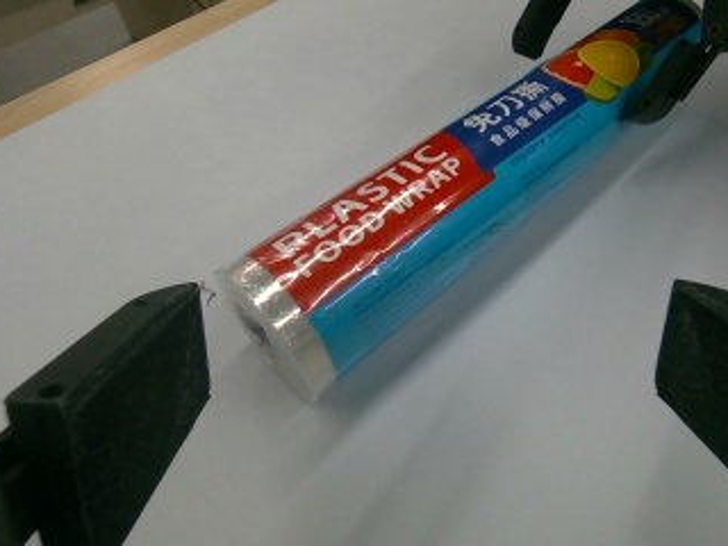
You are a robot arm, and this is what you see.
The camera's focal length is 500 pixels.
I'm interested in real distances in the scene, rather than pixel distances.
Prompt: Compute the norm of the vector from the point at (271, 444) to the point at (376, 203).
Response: Around 99 mm

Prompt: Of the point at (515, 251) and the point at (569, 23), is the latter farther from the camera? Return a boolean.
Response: True

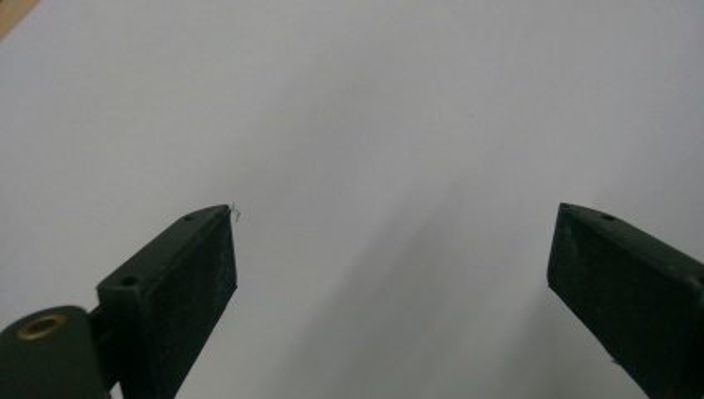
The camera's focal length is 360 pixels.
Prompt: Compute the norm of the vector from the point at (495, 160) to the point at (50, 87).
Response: Around 288 mm

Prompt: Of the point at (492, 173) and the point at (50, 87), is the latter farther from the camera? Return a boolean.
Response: True

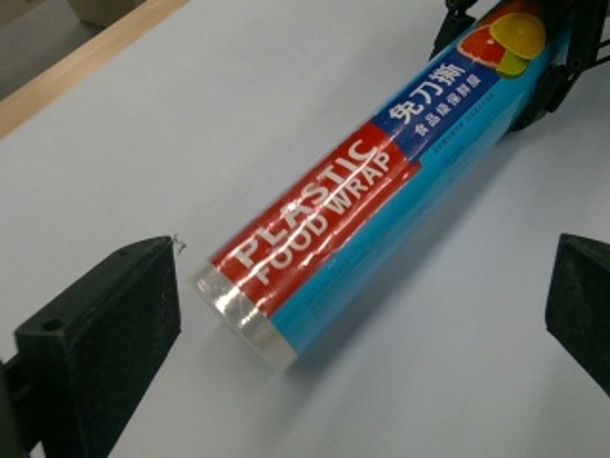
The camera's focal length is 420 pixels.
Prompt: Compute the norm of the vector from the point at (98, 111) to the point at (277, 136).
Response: Around 160 mm

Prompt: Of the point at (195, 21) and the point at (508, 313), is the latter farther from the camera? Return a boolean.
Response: False

